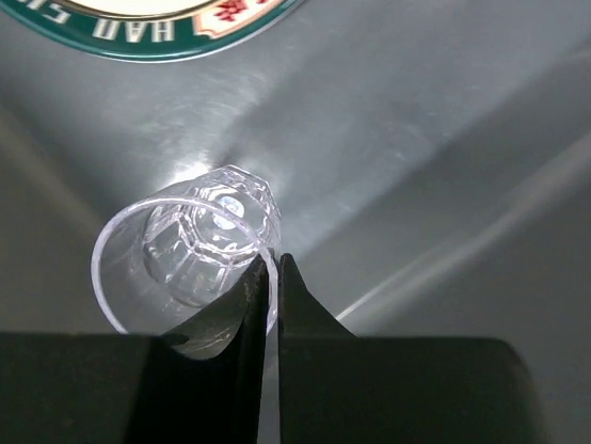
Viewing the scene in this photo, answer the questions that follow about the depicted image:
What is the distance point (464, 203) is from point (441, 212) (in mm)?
14

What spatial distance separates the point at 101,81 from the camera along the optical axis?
20.8 centimetres

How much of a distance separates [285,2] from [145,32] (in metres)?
0.06

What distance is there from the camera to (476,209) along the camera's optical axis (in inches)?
9.06

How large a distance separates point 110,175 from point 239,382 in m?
0.18

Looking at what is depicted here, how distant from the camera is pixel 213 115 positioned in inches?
8.43

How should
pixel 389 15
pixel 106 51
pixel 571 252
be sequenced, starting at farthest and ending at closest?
pixel 571 252 > pixel 389 15 > pixel 106 51

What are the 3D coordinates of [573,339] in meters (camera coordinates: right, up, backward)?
(0.133, -0.056, -0.201)

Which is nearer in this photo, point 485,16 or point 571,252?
point 485,16

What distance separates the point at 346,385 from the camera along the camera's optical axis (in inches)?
1.25

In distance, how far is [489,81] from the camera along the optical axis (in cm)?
21.1

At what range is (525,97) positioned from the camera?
213mm

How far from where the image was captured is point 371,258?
239 millimetres

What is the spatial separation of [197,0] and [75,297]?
148 mm

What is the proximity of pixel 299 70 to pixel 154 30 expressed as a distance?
0.231 ft

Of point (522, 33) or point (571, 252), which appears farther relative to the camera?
point (571, 252)

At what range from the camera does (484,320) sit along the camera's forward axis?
0.22 m

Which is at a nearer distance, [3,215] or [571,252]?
[3,215]

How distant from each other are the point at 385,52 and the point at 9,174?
199 millimetres

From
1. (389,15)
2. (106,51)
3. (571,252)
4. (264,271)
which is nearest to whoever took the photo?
(264,271)

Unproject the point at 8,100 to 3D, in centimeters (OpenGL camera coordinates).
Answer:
(-14.9, 6.3, -21.1)

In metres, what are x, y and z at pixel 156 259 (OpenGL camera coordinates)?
(-0.061, -0.016, -0.182)

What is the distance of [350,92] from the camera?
212mm
